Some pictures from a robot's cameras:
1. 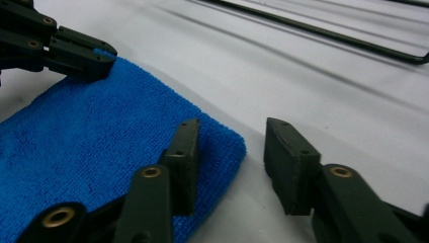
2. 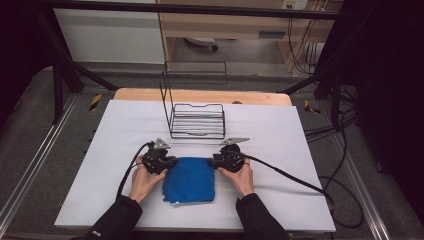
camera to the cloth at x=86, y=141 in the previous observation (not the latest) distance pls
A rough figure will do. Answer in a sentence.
It's roughly 125 mm from the lens.
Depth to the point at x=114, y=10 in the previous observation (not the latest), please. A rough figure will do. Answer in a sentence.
It's roughly 231 mm from the lens.
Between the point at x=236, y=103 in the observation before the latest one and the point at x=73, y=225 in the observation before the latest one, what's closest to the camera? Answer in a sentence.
The point at x=73, y=225 in the observation before the latest one is closest.
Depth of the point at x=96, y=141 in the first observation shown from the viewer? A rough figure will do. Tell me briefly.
Around 122 mm.
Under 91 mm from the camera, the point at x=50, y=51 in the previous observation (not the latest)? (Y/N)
N
